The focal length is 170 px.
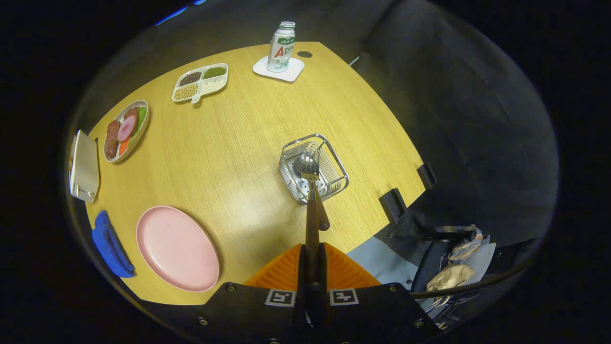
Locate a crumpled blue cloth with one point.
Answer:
(110, 245)

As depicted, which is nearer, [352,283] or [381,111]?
[352,283]

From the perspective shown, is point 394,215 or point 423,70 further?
point 423,70

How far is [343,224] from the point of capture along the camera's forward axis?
0.317 m

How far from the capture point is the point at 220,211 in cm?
26.8

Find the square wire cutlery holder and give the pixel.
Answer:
(337, 166)

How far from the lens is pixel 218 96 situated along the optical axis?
1.140 ft

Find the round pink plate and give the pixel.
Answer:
(177,248)

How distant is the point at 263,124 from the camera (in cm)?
35.0

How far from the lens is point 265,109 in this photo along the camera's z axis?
0.365 meters

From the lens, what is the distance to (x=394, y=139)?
0.442 meters

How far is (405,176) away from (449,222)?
77.0 centimetres

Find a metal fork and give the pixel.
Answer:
[311,205]

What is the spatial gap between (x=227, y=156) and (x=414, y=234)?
1651 millimetres

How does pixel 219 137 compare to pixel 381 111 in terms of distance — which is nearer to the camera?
pixel 219 137

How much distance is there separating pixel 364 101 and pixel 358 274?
542 millimetres

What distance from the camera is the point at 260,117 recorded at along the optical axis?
35.5 cm

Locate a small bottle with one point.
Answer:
(281, 46)

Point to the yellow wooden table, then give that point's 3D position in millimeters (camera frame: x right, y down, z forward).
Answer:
(239,142), at (-138, -69, 322)

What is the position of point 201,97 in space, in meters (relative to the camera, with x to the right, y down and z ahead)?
(-0.282, -0.229, 0.334)

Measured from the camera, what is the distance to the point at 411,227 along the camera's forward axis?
1237mm

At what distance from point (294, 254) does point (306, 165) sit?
20.2 cm

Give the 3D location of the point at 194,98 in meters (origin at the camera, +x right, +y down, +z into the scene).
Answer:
(-0.281, -0.211, 0.303)
